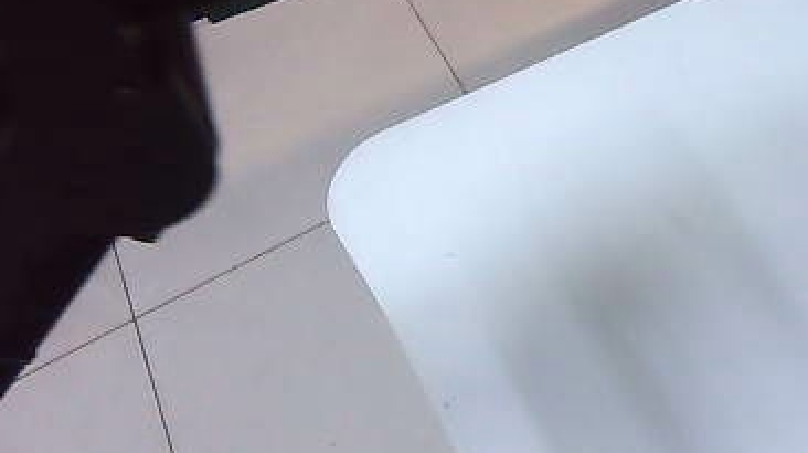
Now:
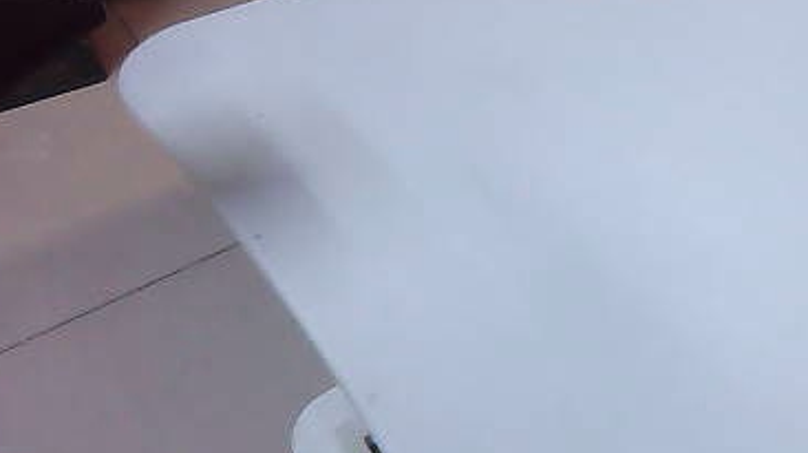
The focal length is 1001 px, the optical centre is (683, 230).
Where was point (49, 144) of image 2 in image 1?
[296, 46]
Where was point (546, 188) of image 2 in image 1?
[706, 363]
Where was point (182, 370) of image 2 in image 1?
hidden
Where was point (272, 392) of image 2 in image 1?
hidden
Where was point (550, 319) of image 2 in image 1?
out of view
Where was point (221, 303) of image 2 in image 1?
hidden
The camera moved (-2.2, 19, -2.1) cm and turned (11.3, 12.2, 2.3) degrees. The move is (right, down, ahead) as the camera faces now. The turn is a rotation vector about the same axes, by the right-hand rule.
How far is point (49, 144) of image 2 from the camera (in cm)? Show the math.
In image 1: (296, 46)
Lens distortion: small
Without the rotation = (296, 46) rotated by (-11.3, -12.2, -2.3) degrees = (29, 258)
Disparity in y = 258 - 144 = 114 px
Pixels from centre = 258 - 230 = 28 px
Depth = (focal length × move down - pixels from centre × move ahead) / disparity = (1001 × 19 - 28 × (-2.1)) / 114 = (19019 - (-58.8)) / 114 = 19077.8 / 114 = 167.3 cm
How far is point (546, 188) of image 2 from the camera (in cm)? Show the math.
In image 1: (706, 363)
Lens distortion: small
Without the rotation = (706, 363) rotated by (-11.3, -12.2, -2.3) degrees = (496, 581)
Disparity in y = 581 - 188 = 393 px
Pixels from centre = 581 - 230 = 351 px
Depth = (focal length × move down - pixels from centre × move ahead) / disparity = (1001 × 19 - 351 × (-2.1)) / 393 = (19019 - (-737.1)) / 393 = 19756.1 / 393 = 50.3 cm
